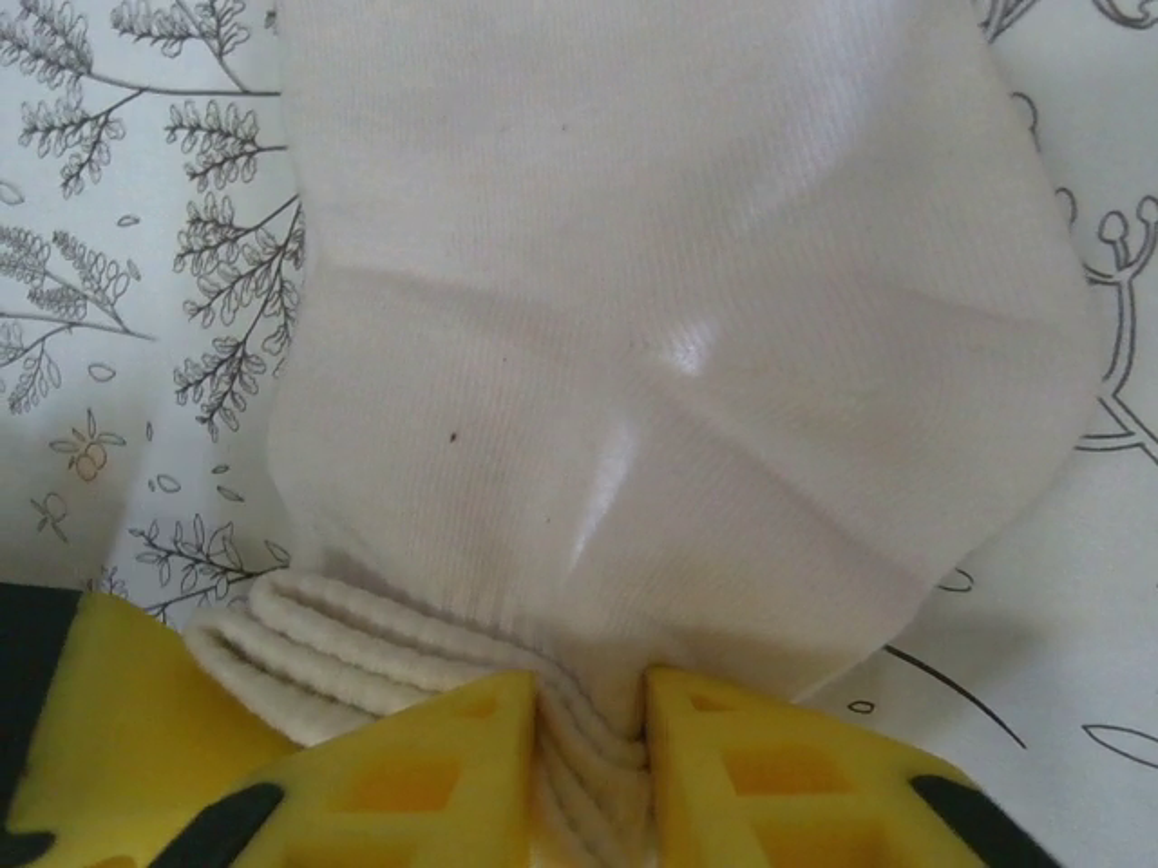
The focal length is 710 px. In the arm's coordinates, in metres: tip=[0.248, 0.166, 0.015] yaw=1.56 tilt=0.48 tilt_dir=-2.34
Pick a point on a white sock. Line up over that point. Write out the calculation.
White sock: at (697, 335)
Going straight down, the gripper lands at: (593, 702)
Offset right in the picture ~ 0.013 m
Offset up in the picture ~ 0.047 m
Picture right, in the arm's axes = (cos(yaw), sin(yaw)) = (cos(1.56), sin(1.56)) = (0.011, 1.000)
Picture up, in the arm's axes = (-sin(yaw), cos(yaw)) = (-1.000, 0.011)
Move = offset right * picture right + offset up * picture up = 0.013 * (0.011, 1.000) + 0.047 * (-1.000, 0.011) = (-0.047, 0.014) m
New position = tip + move = (0.248, 0.166) + (-0.047, 0.014) = (0.201, 0.180) m
Length of the move = sqrt((-0.047)**2 + 0.014**2) = 0.049 m
Lined up to begin with (within 0.02 m)? 0.049 >= 0.02, so no
